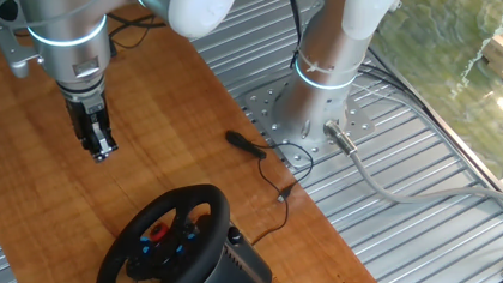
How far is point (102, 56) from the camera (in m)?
0.73
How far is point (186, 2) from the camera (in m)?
0.61
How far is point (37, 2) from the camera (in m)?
0.63
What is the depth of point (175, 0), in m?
0.61
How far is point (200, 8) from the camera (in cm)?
62.0
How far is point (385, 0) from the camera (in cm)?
90.9
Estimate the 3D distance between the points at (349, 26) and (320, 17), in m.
0.06
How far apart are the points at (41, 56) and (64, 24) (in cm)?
8.4
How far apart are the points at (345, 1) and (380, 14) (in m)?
0.09
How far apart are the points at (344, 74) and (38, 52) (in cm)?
59.9
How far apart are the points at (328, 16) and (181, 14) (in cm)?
43.8
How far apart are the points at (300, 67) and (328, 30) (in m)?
0.13
